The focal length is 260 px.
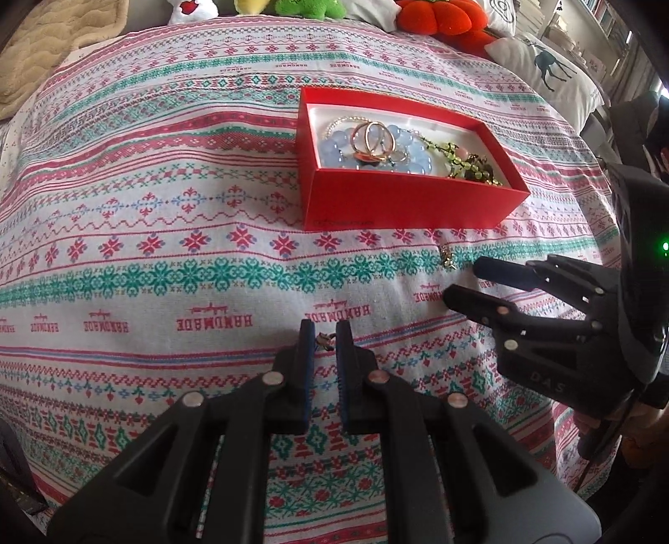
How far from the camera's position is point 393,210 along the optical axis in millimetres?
164

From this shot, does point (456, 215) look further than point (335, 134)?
Yes

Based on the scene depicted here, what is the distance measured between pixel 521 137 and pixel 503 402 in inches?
17.32

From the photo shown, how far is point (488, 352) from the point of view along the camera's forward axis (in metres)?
0.16

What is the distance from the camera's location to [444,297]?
0.542 feet

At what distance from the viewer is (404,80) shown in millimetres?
292

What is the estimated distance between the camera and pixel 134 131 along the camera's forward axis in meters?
0.16

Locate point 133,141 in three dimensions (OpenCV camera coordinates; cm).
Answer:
(-17.3, -11.2, 15.1)

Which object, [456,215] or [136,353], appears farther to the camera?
[456,215]

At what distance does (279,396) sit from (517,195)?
209 mm

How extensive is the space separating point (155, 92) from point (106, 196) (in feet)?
0.45

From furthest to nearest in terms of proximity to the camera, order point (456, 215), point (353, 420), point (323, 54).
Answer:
point (323, 54)
point (456, 215)
point (353, 420)

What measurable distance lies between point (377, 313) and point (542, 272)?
0.12 metres

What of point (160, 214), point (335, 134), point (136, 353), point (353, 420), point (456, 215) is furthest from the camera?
point (456, 215)

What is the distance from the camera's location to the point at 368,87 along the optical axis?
0.845ft

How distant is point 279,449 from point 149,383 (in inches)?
3.00

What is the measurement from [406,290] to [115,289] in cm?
17.7

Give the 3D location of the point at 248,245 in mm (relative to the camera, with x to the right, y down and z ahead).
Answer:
(-50, -15, 143)

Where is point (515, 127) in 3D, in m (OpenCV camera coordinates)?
(0.336, -0.258, 0.330)

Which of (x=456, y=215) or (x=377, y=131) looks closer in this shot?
(x=377, y=131)

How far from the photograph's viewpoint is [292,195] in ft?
0.58

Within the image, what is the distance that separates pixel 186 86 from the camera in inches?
7.00

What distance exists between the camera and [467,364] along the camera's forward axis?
0.487 ft
